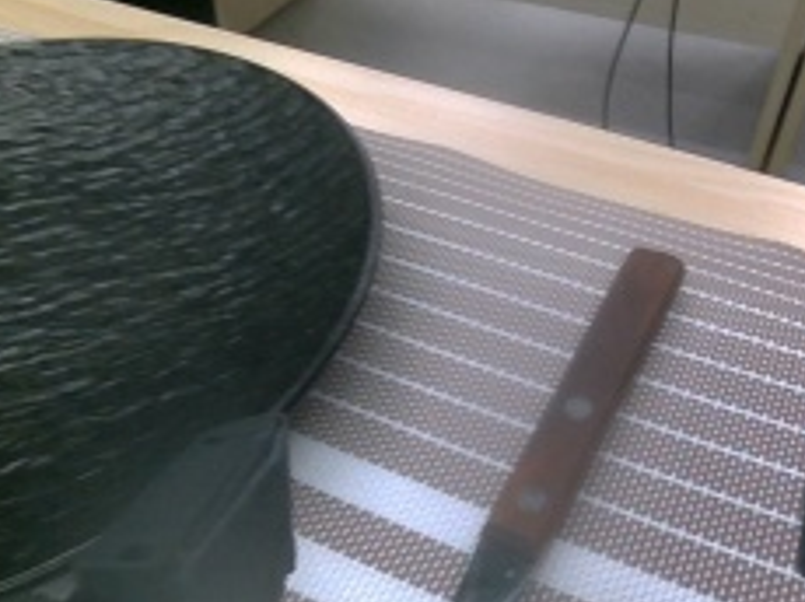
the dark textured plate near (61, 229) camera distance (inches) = 8
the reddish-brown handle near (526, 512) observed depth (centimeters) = 16
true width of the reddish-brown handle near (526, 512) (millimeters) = 14
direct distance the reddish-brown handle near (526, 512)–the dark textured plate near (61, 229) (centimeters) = 15
